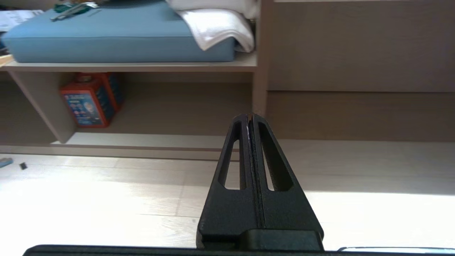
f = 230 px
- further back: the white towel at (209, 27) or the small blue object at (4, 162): the small blue object
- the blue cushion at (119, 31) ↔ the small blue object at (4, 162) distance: 83 centimeters
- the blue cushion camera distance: 68 centimeters
